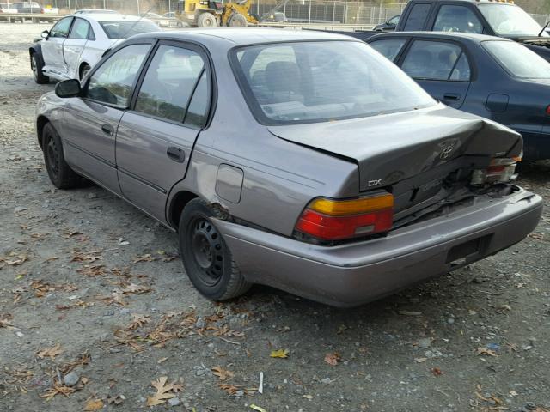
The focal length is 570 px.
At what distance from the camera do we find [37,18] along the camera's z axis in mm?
41031

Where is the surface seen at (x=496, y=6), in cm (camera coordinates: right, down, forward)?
(355, -321, 922)

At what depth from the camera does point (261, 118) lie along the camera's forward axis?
3346 millimetres

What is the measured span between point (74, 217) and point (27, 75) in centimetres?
1182

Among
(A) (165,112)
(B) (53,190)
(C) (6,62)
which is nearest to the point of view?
(A) (165,112)

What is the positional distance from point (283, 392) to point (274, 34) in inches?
95.8

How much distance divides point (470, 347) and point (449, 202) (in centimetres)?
85

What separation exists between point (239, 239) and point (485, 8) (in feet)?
24.6

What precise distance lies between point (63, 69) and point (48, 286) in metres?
9.43

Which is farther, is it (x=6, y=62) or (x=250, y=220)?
(x=6, y=62)

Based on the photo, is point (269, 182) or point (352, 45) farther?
point (352, 45)

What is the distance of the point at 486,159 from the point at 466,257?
0.66 metres

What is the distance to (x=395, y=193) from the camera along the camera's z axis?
10.2 ft

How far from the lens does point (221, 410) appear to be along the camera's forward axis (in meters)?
2.79

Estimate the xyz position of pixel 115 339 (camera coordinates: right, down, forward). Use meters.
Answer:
(-0.93, 0.78, 3.37)

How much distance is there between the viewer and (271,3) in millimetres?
46375

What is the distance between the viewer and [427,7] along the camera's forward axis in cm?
923

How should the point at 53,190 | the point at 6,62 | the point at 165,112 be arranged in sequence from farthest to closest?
the point at 6,62, the point at 53,190, the point at 165,112

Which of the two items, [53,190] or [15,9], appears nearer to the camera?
[53,190]

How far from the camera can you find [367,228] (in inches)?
116

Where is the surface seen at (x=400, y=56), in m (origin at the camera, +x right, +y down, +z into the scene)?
(1.57, -1.86, 7.14)

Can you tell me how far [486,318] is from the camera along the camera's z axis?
3592 mm

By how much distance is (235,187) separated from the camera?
327cm
